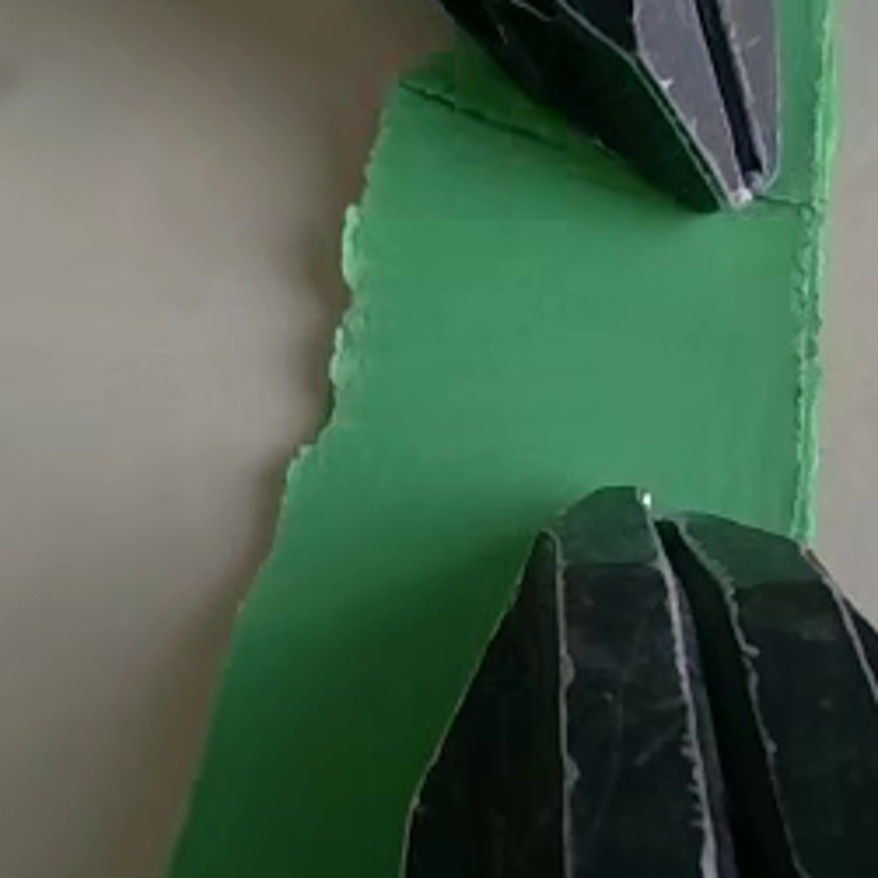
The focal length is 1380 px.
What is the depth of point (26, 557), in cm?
10.0
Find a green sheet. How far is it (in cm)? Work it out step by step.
Position in the image: (554, 337)
Edges: (337, 394), (809, 525)
Apparent size = √((809 − 337)² + (525 − 394)²) = 490 px
Actual size ≈ 3.9 cm
Depth = focal length × actual size ÷ apparent size = 1380 × 3.9 ÷ 490 = 11.0 cm
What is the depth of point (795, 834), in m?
0.063
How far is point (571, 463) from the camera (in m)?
0.111
